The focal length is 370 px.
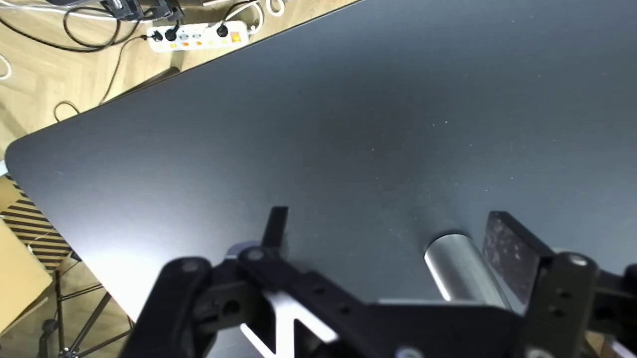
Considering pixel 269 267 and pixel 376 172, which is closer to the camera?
pixel 269 267

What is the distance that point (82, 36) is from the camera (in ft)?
3.830

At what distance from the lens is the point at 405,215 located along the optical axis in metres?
0.651

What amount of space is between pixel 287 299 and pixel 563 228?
0.742 m

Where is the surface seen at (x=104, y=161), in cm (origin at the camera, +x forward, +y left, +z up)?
(59.5, 35.1, 3.2)

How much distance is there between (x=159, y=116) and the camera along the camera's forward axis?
1.843ft

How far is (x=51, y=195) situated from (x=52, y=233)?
1.120 m

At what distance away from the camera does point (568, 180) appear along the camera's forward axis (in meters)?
0.627

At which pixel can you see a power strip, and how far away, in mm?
[199, 37], 1143 mm

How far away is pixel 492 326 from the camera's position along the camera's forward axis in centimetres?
8.9

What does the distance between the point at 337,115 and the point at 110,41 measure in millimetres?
987

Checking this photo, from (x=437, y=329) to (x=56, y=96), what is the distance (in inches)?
59.88

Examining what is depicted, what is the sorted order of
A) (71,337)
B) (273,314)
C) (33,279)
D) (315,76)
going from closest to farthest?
1. (273,314)
2. (315,76)
3. (33,279)
4. (71,337)

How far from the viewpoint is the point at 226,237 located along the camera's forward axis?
666 mm

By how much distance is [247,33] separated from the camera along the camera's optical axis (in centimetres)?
114.4

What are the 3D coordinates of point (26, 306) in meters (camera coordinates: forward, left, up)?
(1.278, 1.028, -0.440)

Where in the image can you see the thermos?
[465,274]

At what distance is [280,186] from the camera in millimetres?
618

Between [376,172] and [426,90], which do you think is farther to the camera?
[376,172]
